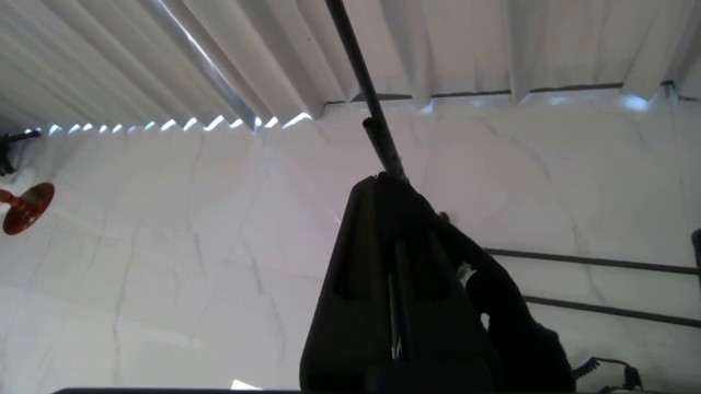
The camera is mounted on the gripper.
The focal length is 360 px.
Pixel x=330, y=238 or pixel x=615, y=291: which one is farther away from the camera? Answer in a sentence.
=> I think pixel x=330, y=238.
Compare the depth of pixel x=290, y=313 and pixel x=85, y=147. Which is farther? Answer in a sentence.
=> Pixel x=85, y=147, it's more distant.
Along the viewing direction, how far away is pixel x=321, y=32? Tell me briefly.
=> Estimated at 1.46 meters.
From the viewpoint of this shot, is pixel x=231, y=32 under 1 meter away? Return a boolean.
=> False
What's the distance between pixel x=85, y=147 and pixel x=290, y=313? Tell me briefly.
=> Estimated: 2.15 meters.
